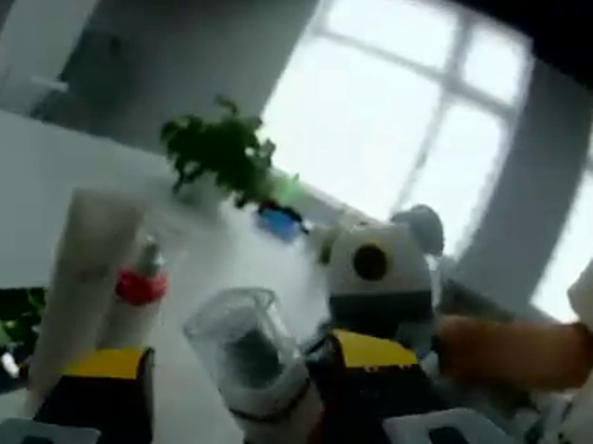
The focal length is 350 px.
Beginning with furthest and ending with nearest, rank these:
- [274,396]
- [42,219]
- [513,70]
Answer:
[513,70]
[42,219]
[274,396]

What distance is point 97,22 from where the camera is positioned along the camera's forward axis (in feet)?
9.386

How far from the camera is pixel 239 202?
44.81 inches

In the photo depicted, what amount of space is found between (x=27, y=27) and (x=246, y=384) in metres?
3.046

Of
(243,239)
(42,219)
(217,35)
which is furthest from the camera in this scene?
(217,35)

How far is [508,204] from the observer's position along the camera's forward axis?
216.5 centimetres

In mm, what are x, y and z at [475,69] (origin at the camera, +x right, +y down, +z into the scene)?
(1381, -1061, 2231)

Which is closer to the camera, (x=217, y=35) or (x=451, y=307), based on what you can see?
(x=451, y=307)

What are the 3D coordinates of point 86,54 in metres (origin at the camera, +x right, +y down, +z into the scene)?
(-2.141, -1.710, 2.889)

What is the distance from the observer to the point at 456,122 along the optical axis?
228.7 centimetres

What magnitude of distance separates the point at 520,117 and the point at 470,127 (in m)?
0.416

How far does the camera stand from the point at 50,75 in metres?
2.323

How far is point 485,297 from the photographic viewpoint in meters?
2.204

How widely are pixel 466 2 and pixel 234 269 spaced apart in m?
2.777

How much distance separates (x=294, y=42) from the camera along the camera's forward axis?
8.242ft

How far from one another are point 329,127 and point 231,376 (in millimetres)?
2485

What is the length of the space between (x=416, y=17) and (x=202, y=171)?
2.290 m

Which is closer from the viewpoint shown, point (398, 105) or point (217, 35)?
point (398, 105)

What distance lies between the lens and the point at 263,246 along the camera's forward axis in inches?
40.64

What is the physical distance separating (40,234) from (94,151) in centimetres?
75.0

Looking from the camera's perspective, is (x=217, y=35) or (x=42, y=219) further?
(x=217, y=35)

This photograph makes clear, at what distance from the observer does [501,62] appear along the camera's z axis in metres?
2.169

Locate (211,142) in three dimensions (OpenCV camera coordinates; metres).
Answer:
(-0.245, -0.229, 0.990)
